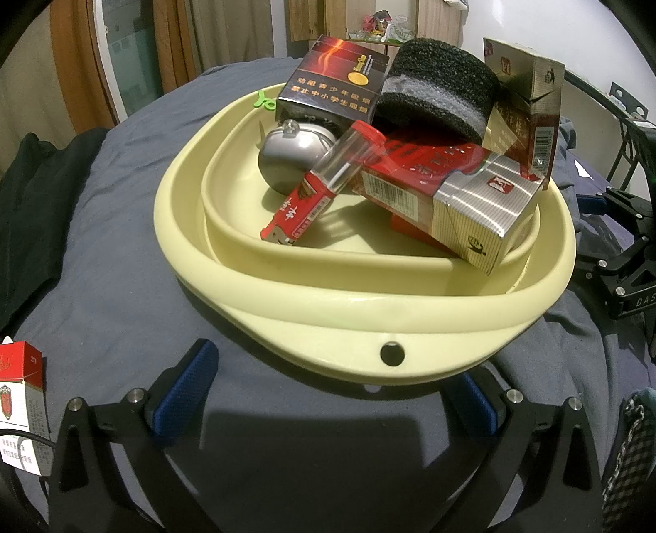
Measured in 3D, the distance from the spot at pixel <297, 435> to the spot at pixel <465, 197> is 118 millimetres.
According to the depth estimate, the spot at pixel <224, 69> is 465 millimetres from the camera.
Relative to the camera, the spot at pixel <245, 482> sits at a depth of 75 millimetres.
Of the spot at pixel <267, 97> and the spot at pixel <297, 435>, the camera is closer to the spot at pixel <297, 435>.
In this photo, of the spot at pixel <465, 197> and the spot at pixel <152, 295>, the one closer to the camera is the spot at pixel <465, 197>.
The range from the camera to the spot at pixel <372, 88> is 132 millimetres.
